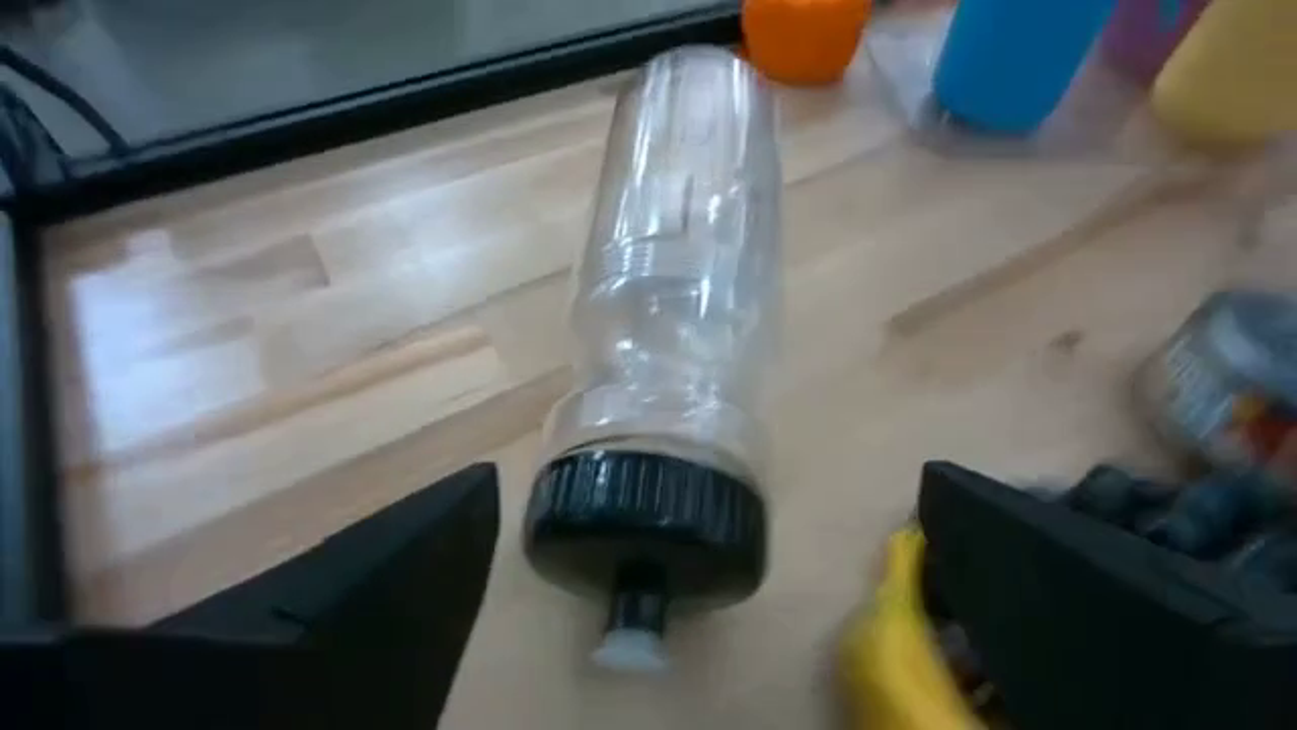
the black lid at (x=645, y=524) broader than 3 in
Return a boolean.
false
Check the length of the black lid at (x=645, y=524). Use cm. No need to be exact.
5 cm
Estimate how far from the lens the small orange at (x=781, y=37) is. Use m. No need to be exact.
0.37 m
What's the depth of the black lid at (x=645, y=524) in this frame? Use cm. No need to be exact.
14 cm
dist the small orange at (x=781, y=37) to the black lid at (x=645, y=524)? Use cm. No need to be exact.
33 cm
